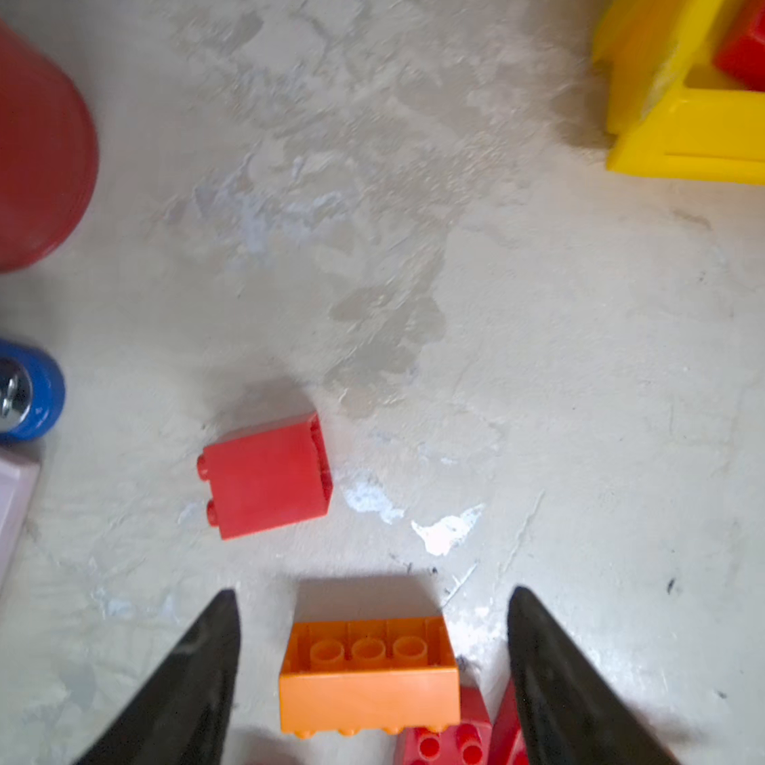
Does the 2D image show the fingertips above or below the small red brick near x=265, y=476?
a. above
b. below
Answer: b. below
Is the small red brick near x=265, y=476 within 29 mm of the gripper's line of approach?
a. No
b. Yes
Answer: a. No
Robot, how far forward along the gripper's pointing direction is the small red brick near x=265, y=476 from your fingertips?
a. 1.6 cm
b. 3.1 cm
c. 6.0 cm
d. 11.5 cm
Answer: c. 6.0 cm
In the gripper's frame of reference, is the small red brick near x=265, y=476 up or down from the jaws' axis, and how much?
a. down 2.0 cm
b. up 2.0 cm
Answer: a. down 2.0 cm
